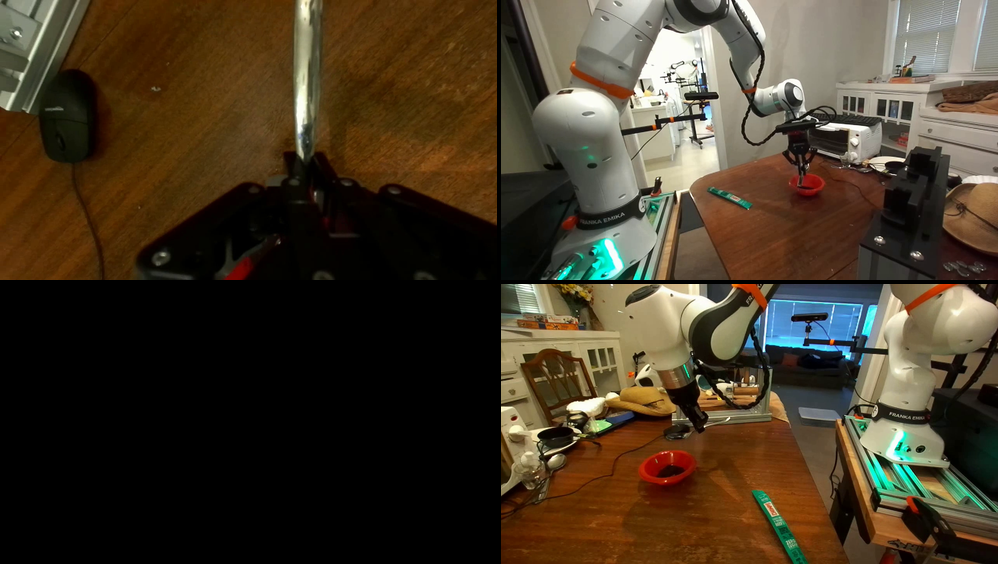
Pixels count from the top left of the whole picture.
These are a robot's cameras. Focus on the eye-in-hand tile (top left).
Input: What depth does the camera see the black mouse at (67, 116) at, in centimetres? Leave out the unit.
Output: 30.5
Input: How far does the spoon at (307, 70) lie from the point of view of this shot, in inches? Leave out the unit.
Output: 5.4
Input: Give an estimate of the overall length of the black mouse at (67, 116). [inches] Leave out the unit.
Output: 4.1
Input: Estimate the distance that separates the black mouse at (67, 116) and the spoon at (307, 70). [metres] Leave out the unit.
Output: 0.278
